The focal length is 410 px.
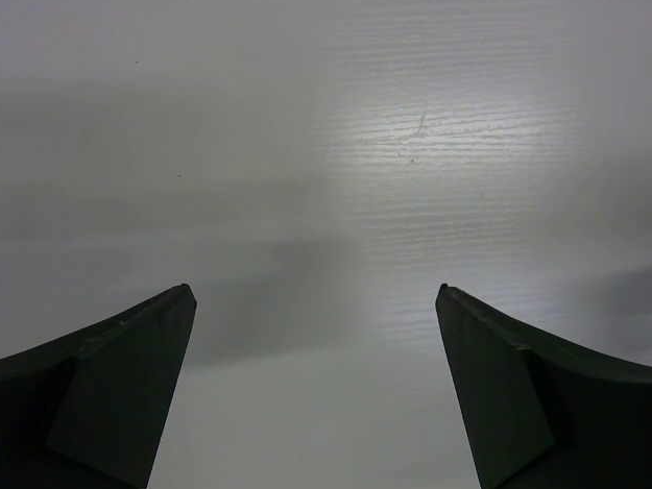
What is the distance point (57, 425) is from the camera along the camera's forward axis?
0.078m

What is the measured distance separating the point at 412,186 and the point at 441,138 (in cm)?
2.9

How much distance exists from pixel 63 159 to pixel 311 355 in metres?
0.161

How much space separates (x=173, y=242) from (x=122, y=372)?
11.6 cm

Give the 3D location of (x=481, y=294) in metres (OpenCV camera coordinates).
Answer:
(0.091, 0.029, 0.237)

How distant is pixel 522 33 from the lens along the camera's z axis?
206 millimetres

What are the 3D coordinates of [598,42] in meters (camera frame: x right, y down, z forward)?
(0.143, -0.107, 0.211)

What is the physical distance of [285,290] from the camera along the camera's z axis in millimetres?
222

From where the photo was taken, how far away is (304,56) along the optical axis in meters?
0.197

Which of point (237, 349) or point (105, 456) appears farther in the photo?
point (237, 349)

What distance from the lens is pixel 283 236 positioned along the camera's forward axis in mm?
215

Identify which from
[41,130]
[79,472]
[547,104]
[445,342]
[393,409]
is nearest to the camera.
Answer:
[79,472]

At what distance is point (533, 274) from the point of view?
9.39 inches

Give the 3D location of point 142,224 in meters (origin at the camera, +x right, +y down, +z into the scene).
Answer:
(-0.092, -0.010, 0.205)

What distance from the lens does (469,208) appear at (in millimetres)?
224

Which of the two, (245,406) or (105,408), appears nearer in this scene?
(105,408)

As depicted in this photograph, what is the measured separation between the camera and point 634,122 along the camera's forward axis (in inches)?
8.82

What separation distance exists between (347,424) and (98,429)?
18.2cm

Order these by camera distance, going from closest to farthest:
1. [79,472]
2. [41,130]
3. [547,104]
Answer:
[79,472] < [41,130] < [547,104]

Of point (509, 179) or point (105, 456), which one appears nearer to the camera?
point (105, 456)

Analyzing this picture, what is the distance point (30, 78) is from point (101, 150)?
0.135 feet

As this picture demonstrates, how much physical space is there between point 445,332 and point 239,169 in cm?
12.6

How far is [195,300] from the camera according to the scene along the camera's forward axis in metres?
0.202
